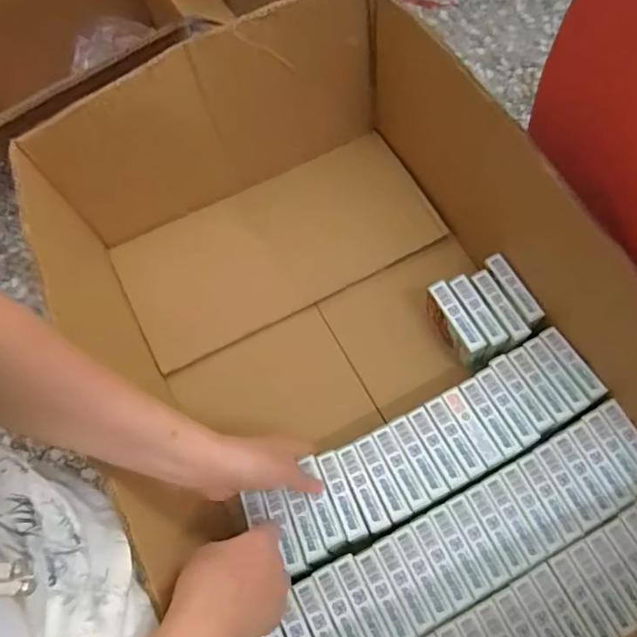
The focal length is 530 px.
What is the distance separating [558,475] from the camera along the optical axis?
487 millimetres

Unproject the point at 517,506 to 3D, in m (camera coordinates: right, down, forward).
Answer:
(0.196, 0.184, 0.480)

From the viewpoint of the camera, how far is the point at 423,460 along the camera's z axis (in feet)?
1.684

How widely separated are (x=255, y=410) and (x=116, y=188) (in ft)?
1.055

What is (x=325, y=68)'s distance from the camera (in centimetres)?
67.1

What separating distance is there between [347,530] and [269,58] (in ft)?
1.720

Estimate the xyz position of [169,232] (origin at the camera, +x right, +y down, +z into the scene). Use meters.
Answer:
(-0.239, -0.133, 0.918)

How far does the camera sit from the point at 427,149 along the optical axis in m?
0.677

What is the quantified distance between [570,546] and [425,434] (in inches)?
6.87

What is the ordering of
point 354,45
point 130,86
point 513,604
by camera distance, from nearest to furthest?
point 513,604
point 130,86
point 354,45

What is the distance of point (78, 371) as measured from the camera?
38.1 centimetres

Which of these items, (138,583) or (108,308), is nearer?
(138,583)

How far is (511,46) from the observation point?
1.270 m

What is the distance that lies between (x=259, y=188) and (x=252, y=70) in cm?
27.4

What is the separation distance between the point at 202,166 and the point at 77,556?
0.497 meters

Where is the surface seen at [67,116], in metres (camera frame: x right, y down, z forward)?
(-0.246, -0.195, 0.581)

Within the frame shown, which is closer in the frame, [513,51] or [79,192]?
[79,192]

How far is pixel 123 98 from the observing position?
23.65 inches

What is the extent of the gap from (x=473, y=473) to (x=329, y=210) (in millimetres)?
558

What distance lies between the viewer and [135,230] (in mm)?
745

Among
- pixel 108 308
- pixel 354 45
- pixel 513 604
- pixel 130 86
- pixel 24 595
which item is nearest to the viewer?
pixel 24 595

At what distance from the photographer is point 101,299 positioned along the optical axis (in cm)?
71.9

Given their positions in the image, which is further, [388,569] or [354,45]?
[354,45]
